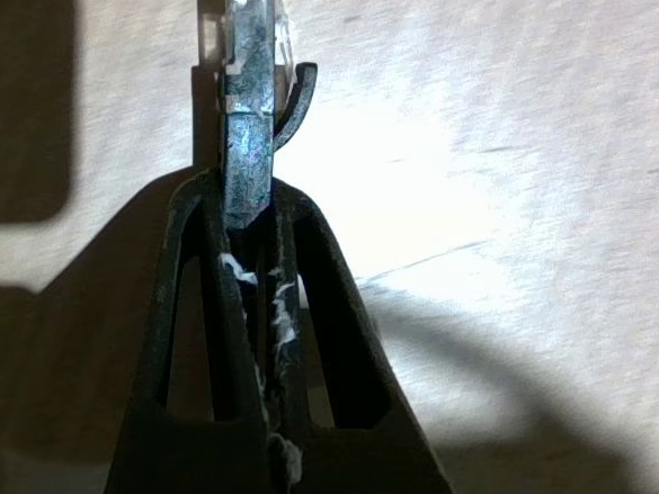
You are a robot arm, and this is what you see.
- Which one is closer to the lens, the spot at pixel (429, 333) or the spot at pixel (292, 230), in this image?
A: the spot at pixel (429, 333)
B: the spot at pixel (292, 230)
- B
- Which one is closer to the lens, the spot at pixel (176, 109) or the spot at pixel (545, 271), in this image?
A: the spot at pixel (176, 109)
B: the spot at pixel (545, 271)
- A
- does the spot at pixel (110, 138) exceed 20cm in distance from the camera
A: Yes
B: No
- B
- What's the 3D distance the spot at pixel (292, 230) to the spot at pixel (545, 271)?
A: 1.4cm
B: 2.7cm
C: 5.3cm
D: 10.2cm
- C
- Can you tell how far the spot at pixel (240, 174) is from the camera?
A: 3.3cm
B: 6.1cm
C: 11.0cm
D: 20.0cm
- C
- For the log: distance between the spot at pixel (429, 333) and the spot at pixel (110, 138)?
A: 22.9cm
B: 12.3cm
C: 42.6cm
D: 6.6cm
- D
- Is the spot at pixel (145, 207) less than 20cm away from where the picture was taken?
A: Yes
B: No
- A
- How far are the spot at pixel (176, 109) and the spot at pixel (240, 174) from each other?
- 1.9cm
